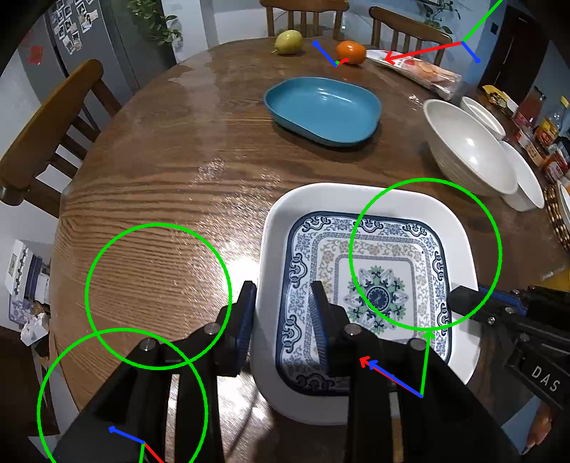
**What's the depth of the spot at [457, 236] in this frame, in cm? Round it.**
About 13 cm

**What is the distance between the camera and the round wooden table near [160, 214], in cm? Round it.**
About 18 cm

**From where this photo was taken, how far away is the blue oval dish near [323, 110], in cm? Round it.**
About 24 cm

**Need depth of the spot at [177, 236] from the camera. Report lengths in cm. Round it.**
About 17 cm

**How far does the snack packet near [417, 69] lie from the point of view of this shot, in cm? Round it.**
About 29 cm

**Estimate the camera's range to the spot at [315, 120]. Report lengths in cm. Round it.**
About 23 cm

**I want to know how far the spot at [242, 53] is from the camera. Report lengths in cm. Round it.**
About 37 cm

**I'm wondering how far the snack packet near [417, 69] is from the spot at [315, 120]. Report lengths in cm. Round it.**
About 31 cm

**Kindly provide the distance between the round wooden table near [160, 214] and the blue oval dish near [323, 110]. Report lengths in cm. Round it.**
About 22 cm

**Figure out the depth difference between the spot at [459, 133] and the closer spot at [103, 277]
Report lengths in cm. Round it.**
About 5 cm

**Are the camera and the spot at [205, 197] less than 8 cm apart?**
No

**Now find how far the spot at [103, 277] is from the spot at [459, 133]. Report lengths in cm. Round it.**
About 44 cm

